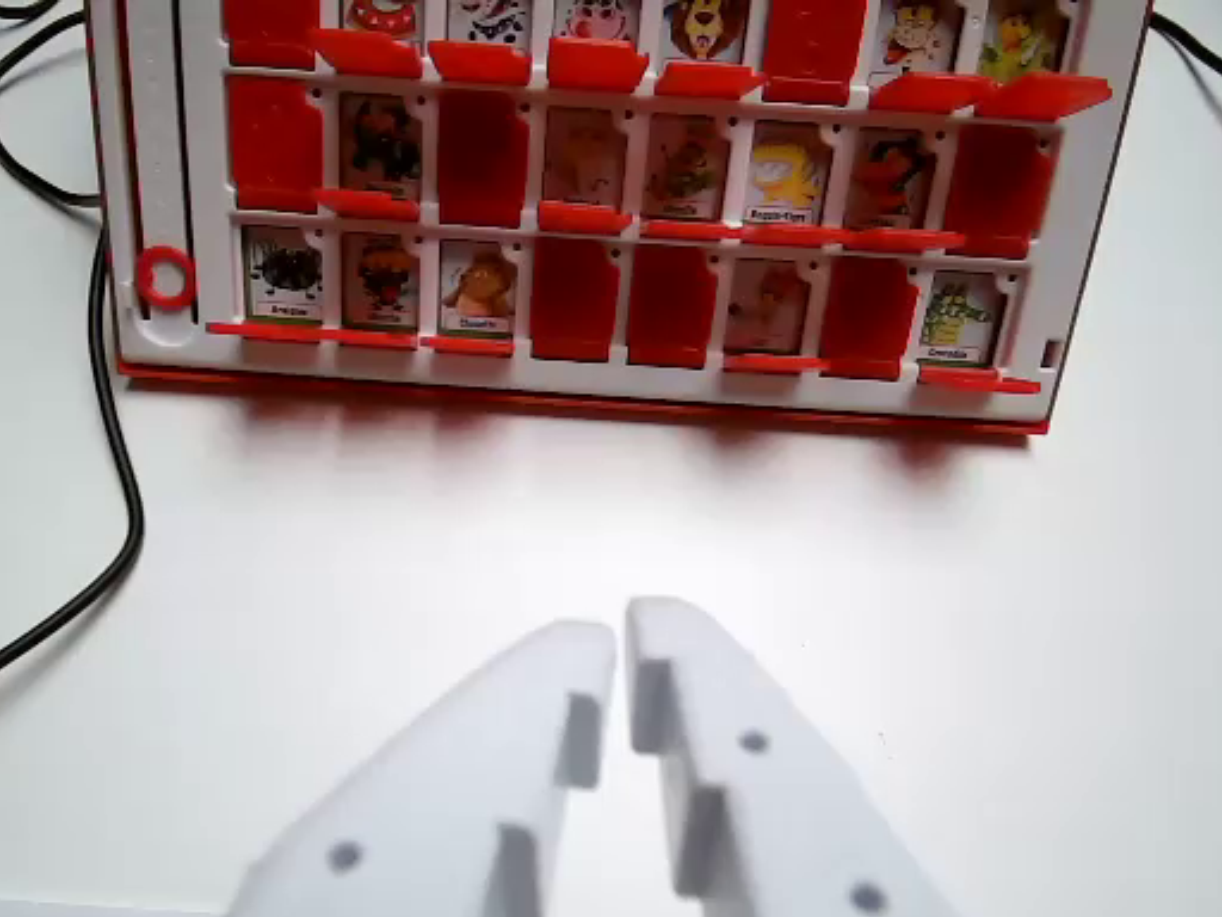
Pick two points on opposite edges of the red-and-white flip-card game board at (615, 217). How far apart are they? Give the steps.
Physical span ≈ 30.8 cm
Edges: (106, 217), (1101, 217)
Span in the image = 1101 − 106 = 995 px
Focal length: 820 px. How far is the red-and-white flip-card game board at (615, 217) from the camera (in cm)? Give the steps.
Distance = focal length × physical span ÷ span in the image = 820 × 30.8 ÷ 995 = 25.4 cm
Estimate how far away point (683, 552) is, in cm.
25.9
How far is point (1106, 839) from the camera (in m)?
0.222
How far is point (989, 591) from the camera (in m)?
0.255
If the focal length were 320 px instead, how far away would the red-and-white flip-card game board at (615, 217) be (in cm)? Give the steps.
Distance = focal length × physical span ÷ span in the image = 320 × 30.8 ÷ 995 = 9.9 cm
